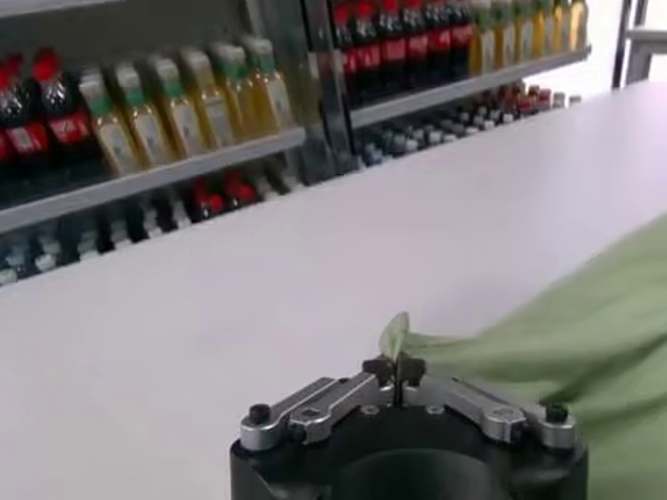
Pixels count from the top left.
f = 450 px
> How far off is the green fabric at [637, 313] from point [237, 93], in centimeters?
Approximately 94.2 cm
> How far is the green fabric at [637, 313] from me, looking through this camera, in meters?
Approximately 0.289 m
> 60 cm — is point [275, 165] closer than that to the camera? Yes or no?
No
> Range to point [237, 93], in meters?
Approximately 1.032 m
